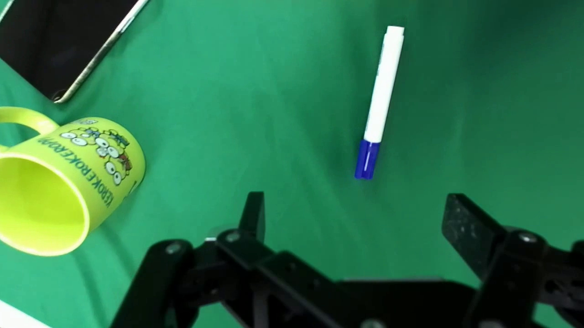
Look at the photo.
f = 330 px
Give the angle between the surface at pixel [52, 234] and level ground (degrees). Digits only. 79
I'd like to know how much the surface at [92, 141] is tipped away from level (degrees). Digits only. 90
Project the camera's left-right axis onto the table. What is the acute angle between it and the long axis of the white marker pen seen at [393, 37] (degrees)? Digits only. 82
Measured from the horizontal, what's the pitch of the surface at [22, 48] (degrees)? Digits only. 0
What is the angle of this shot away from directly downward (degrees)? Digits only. 24
